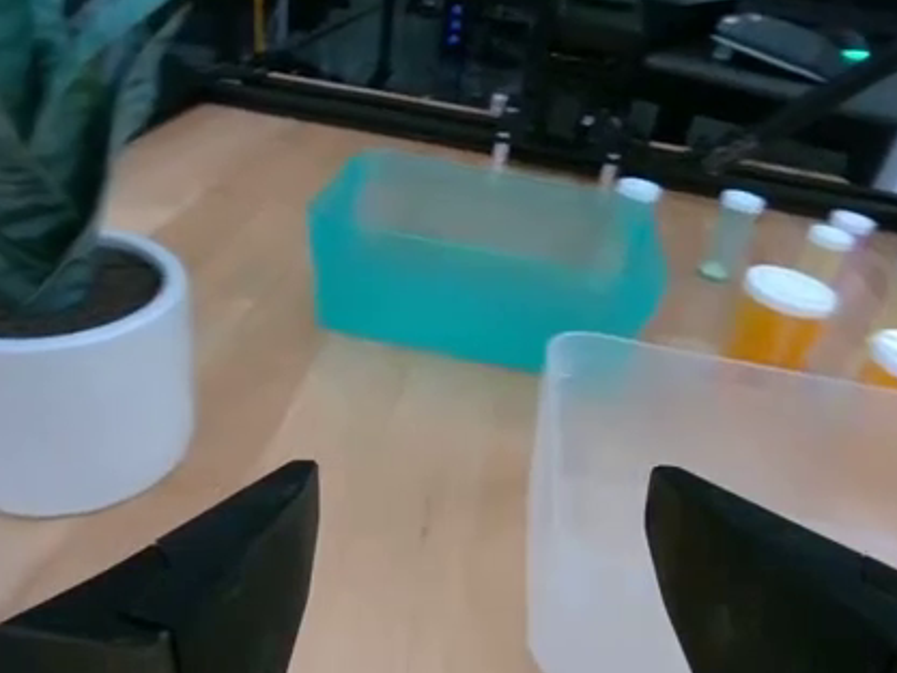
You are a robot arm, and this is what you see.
Quick one: is the teal bin under 20 inches wide?
1) Yes
2) No
Answer: 1
